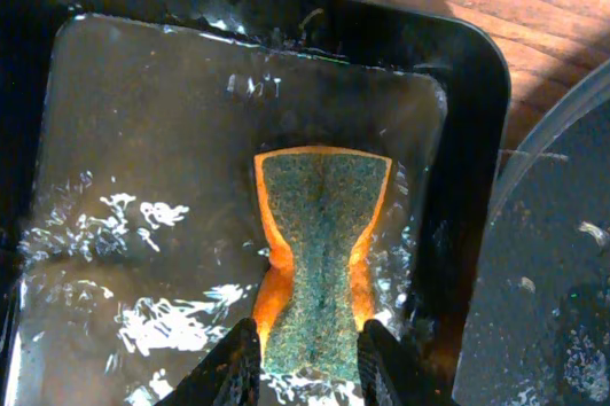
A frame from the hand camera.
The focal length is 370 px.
Operator: What is the Euclidean distance from the gripper fingertips to the round tray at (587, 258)? A rough figure will do. Don't use digits.
Robot: Six inches.
Operator: What is the Euclidean distance from the gripper fingertips to the orange sponge? A rough figure will do. Don't use digits.
Robot: Two inches.
